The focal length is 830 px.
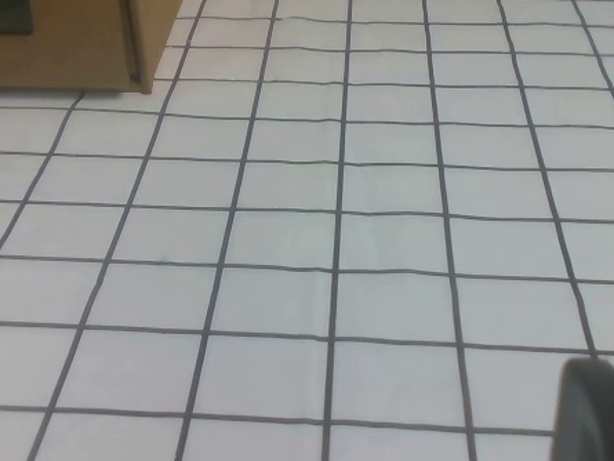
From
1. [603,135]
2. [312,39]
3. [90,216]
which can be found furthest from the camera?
[312,39]

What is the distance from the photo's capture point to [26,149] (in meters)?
0.410

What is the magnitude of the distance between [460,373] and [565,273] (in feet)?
0.239

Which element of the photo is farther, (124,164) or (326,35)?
(326,35)

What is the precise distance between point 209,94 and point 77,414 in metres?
0.217

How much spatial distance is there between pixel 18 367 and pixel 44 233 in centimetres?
7.6

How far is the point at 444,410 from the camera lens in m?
0.288

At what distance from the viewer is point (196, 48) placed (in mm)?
491

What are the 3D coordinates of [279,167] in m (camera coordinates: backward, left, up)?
(-0.398, 0.013, 0.030)

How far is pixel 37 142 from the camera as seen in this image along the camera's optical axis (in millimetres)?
414

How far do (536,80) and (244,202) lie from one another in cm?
18.9

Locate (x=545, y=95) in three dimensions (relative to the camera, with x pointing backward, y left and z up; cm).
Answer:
(-45.0, -12.7, 7.2)

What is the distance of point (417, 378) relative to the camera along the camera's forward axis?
29.8 cm

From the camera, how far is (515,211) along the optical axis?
1.224 ft

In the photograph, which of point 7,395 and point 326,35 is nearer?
point 7,395

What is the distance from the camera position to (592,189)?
1.267 ft

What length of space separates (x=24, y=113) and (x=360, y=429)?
25.9cm

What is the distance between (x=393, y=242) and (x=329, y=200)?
4.0 centimetres

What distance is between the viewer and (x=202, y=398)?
290 mm

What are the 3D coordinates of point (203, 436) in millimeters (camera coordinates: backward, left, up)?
(-278, 35, -69)

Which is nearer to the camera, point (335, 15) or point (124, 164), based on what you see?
point (124, 164)

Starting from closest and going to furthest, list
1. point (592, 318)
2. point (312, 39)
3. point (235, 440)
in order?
point (235, 440)
point (592, 318)
point (312, 39)

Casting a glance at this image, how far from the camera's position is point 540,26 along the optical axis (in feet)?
1.682
